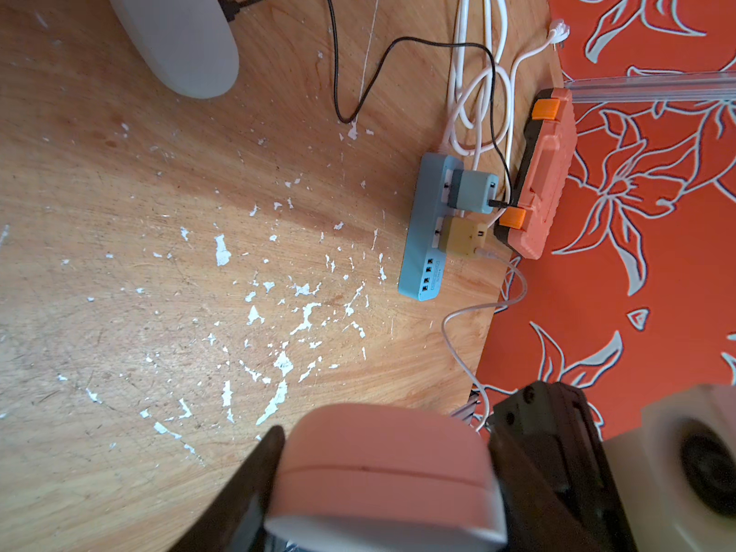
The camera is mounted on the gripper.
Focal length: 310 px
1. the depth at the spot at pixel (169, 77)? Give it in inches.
roughly 5.8 in
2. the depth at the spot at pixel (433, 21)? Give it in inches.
roughly 11.8 in
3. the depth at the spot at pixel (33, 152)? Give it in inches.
roughly 5.6 in
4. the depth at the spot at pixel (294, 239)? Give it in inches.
roughly 9.9 in
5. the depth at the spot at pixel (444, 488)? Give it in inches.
roughly 2.6 in
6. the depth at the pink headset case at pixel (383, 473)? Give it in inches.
roughly 2.6 in
